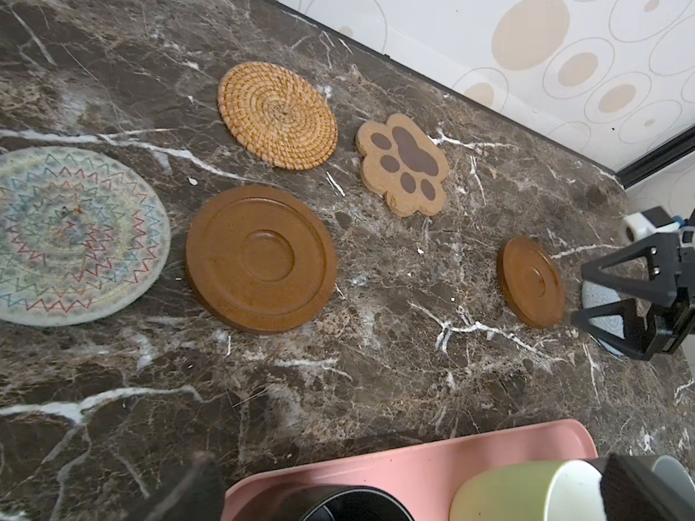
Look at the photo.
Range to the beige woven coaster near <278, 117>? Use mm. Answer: Approx. 363 mm
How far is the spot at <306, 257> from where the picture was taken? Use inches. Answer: Approx. 12.5 in
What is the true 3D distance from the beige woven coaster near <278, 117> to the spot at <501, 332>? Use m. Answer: Approx. 0.298 m
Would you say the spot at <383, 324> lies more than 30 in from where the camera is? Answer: No
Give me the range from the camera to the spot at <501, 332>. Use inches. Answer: Approx. 15.5 in
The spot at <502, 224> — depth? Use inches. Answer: Approx. 18.2 in
